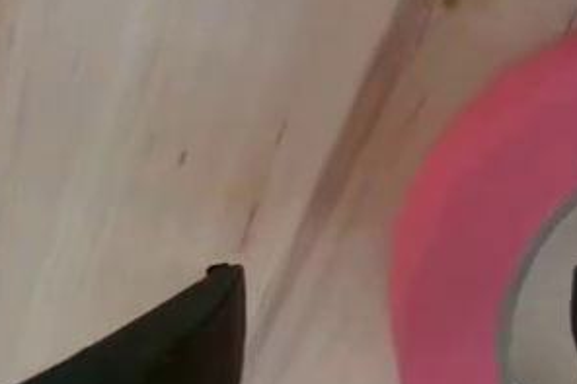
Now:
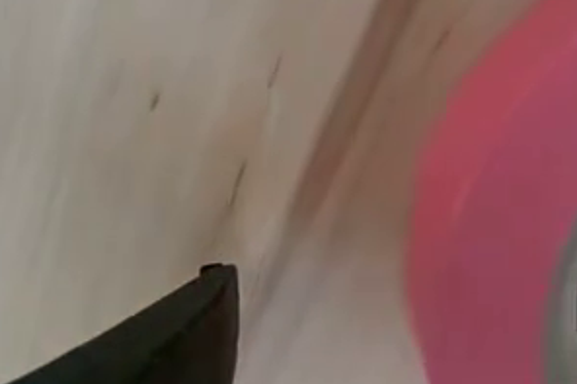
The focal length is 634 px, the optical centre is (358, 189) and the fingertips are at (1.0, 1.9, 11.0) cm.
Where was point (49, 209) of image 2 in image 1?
[96, 244]
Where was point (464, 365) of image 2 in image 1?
[429, 375]
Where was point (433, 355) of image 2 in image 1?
[403, 367]
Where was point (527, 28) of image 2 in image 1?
[485, 101]
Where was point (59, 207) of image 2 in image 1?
[104, 242]
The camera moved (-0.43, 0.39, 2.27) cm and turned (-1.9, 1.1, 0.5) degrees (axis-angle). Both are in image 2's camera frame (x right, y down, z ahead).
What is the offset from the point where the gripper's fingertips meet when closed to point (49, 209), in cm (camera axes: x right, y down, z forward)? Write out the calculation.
Same point in image 1: (96, 244)
Lens distortion: small
Without the rotation = (96, 244) rotated by (1.9, -1.1, -0.5) degrees = (83, 226)
Parallax in x = 83 - 49 = 34 px
Pixels from centre = 83 - 358 = -275 px
Depth = (focal length * move right - pixels from centre * move ahead) / parallax = (634 * (-0.43) - (-275) * 2.27) / 34 = (-272.62 - (-624.25)) / 34 = 351.63 / 34 = 10.3 cm
Right of the camera = (x - centre x) * depth / focal length = (49 - 358) * 10.3 / 634 = -5.0 cm
Down from the camera = (y - centre y) * depth / focal length = (209 - 189) * 10.3 / 634 = 0.3 cm
From the fingertips = (right, down, depth) - fingertips = (-5.0, 0.3, 10.3) - (1.0, 1.9, 11.0) = (-6.0, -1.6, -0.7) cm
Between the fingers? no
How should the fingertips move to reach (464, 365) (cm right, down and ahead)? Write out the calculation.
Same point in image 1: (429, 375)
Lens distortion: small
Without the rotation = (429, 375) rotated by (1.9, -1.1, -0.5) degrees = (418, 351)
Parallax in x = 418 - 464 = -46 px
Pixels from centre = 418 - 358 = 60 px
Depth = (focal length * move right - pixels from centre * move ahead) / parallax = (634 * (-0.43) - 60 * 2.27) / (-46) = (-272.62 - 136.2) / (-46) = -408.82 / (-46) = 8.9 cm
Right of the camera = (x - centre x) * depth / focal length = (464 - 358) * 8.9 / 634 = 1.5 cm
Down from the camera = (y - centre y) * depth / focal length = (365 - 189) * 8.9 / 634 = 2.5 cm
From the fingertips = (right, down, depth) - fingertips = (1.5, 2.5, 8.9) - (1.0, 1.9, 11.0) = (0.5, 0.6, -2.1) cm
Between the fingers? yes
